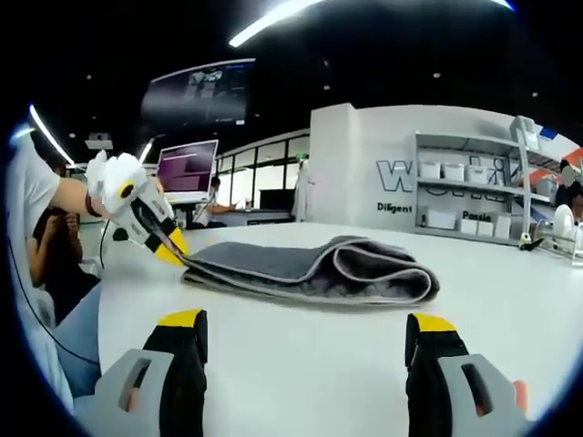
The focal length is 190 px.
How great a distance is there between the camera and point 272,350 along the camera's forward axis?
0.427 feet

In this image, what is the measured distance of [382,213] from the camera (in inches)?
104.52

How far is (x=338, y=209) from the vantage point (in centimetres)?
281.4

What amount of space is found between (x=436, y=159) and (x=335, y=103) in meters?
1.84

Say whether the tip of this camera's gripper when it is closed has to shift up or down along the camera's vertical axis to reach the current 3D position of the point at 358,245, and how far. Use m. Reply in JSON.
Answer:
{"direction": "up", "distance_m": 0.035}

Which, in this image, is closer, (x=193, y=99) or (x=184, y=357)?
(x=184, y=357)

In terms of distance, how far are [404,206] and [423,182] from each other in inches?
23.46

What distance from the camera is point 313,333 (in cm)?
15.8

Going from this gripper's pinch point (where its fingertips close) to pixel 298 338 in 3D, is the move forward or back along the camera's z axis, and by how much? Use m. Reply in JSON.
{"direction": "forward", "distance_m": 0.022}

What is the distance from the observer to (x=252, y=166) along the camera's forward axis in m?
4.74

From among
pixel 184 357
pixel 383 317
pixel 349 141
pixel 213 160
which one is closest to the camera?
pixel 184 357

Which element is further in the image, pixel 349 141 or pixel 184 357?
pixel 349 141

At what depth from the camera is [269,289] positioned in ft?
0.72

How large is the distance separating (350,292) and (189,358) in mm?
181

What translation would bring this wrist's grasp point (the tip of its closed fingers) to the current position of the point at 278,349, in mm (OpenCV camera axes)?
(-31, 43, 5)

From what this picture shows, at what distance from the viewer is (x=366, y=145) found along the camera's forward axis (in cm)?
269.0

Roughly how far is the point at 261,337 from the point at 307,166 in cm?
302.8

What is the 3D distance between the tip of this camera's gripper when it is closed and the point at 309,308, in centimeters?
8.6

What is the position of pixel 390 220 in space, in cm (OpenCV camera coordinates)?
(126.3, -10.0, 259.1)

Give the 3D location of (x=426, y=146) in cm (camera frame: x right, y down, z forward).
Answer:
(167.6, -110.6, 204.8)

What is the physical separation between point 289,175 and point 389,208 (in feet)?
7.73

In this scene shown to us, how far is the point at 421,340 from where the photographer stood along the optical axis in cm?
6.6

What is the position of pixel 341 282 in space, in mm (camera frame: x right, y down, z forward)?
(45, 65, 217)

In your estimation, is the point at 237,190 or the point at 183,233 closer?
the point at 183,233

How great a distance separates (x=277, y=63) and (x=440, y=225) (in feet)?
9.71

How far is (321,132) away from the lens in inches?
112.60

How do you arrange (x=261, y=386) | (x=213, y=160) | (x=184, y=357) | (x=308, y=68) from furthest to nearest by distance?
(x=308, y=68), (x=213, y=160), (x=261, y=386), (x=184, y=357)
